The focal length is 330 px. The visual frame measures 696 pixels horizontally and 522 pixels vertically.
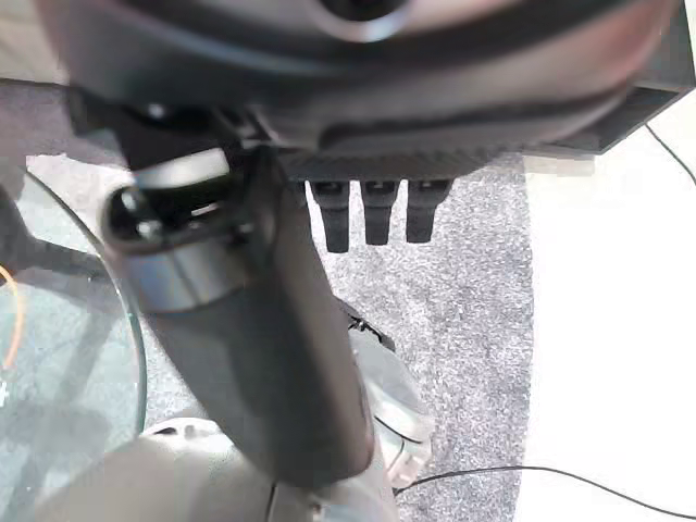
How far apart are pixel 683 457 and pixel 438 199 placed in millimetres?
751

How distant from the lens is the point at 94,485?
93 mm

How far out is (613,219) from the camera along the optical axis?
613mm

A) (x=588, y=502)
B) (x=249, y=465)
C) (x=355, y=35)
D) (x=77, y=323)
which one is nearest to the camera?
(x=355, y=35)

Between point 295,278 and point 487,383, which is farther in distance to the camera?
point 487,383

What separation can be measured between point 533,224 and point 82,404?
89.6 centimetres

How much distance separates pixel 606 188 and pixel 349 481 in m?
0.757

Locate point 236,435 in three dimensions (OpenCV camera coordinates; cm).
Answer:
(-2.5, 3.8, 7.5)

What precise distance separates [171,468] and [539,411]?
63.1 cm

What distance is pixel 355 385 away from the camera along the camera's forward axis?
0.086 m

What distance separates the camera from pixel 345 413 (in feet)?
0.269

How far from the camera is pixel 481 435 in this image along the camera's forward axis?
56.2 cm

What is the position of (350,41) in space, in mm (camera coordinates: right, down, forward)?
(1, -30, 43)

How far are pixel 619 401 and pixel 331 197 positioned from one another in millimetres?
692

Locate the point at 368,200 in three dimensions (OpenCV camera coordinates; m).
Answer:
(0.009, -0.029, 0.136)

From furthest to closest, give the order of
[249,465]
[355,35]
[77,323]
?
1. [77,323]
2. [249,465]
3. [355,35]

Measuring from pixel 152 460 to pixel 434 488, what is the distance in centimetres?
58.5

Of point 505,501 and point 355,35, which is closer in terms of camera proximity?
point 355,35

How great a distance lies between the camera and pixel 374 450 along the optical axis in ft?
0.367

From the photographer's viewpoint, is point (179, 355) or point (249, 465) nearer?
point (179, 355)

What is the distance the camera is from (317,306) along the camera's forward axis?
2.66 inches

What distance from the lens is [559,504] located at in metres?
0.535

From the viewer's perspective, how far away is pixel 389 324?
614mm
